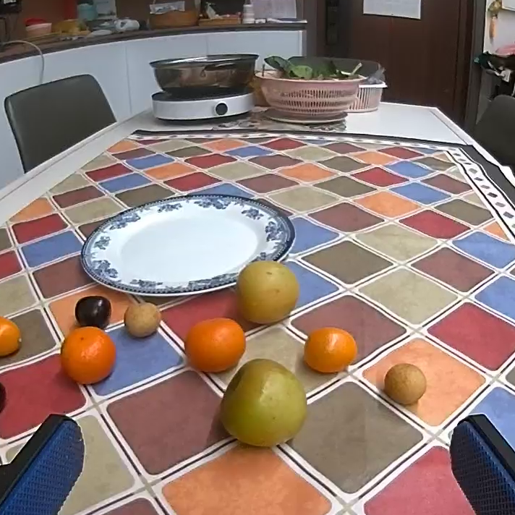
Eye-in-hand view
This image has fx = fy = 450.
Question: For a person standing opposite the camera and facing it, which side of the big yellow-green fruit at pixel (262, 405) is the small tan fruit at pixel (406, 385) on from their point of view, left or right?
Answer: Left.

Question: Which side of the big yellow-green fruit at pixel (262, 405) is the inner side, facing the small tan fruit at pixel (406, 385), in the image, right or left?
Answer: Right.

